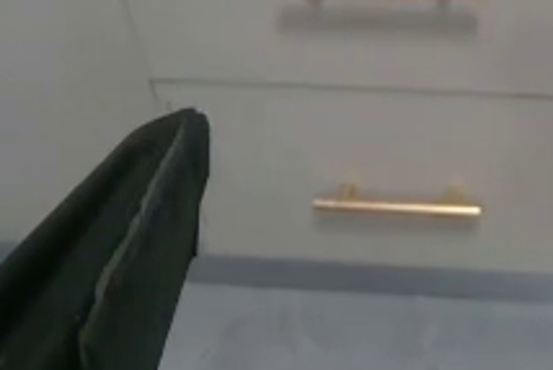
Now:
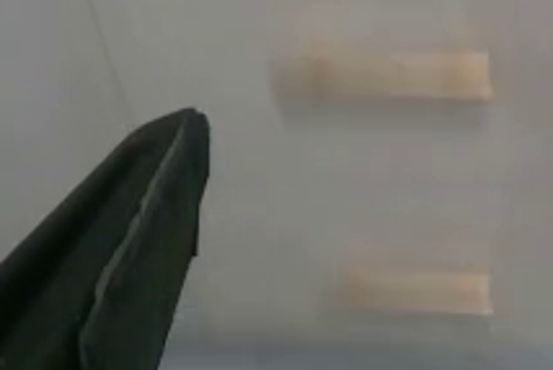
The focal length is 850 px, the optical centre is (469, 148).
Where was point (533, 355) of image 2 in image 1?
[519, 283]
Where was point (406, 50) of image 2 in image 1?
out of view
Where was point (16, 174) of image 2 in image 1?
[22, 100]
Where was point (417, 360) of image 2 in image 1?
[408, 287]
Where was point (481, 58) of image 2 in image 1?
out of view
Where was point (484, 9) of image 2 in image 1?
out of view
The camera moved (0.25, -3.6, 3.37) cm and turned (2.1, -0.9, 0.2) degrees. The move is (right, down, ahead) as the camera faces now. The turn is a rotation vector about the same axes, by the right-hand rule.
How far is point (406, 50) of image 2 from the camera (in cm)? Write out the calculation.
In image 1: out of view, so can't triangulate
Depth: about 59.4 cm
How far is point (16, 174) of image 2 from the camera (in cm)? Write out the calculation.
In image 1: (22, 100)
Lens distortion: small
With the camera's turn undone = (22, 100) rotated by (-2.1, 0.9, -0.2) degrees = (39, 133)
Shift in y = 133 - 174 = -41 px
Pixels from centre = 133 - 148 = -15 px
Depth = (focal length * move down - pixels from centre * move ahead) / shift = (850 * (-3.6) - (-15) * 3.37) / (-41) = (-3060 - (-50.55)) / (-41) = -3009.45 / (-41) = 73.4 cm
